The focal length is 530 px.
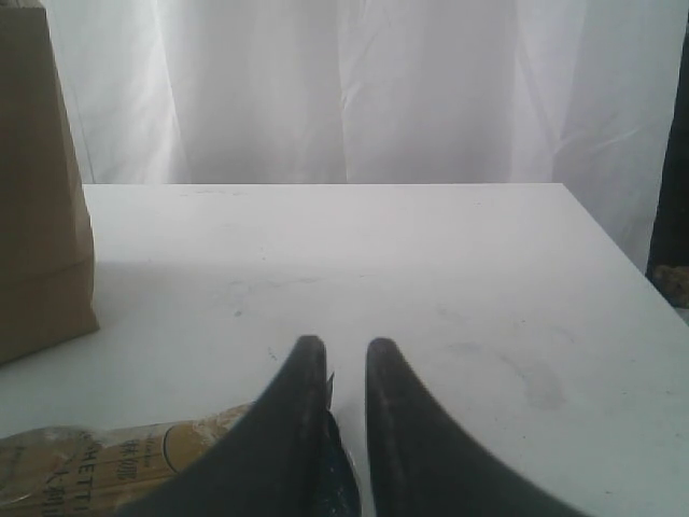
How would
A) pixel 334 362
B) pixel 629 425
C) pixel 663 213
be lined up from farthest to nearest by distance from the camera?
pixel 663 213
pixel 334 362
pixel 629 425

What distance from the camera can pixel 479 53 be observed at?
696mm

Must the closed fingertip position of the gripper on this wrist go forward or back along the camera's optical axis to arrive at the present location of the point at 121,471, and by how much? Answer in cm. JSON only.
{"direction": "forward", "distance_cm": 17.2}

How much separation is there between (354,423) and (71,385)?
21.9 centimetres

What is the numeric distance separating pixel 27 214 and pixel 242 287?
0.659 ft

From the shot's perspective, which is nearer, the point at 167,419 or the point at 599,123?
the point at 167,419

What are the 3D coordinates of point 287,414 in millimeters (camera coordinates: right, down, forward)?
(-8, 29, 84)

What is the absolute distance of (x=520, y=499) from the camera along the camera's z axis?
63 mm

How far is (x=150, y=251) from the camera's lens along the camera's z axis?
1.950 ft

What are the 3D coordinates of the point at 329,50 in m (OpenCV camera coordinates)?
(-0.013, -0.241, 0.720)

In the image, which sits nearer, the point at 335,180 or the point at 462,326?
the point at 462,326

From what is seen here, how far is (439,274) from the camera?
536mm

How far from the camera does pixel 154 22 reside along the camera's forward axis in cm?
74.0

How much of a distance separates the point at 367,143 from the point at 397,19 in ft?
0.559

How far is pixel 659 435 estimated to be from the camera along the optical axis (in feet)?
1.154

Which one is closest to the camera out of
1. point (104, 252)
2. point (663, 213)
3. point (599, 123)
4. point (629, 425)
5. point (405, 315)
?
point (629, 425)

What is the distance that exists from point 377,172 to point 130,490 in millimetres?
575

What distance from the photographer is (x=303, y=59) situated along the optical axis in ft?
2.395

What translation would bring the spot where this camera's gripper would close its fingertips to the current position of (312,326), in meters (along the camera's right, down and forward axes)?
(-0.023, 0.052, 0.345)

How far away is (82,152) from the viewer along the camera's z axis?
33.42 inches

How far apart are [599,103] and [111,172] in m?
0.725

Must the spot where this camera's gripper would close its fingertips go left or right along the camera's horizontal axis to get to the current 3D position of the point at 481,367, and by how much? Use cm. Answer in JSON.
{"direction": "right", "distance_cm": 11.0}

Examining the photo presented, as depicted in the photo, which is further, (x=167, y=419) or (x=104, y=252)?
(x=104, y=252)

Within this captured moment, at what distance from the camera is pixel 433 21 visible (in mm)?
687

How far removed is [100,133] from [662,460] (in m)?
0.810

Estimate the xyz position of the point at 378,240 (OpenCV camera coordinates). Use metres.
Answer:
(0.044, 0.014, 0.603)

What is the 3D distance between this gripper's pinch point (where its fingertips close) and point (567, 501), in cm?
26.5
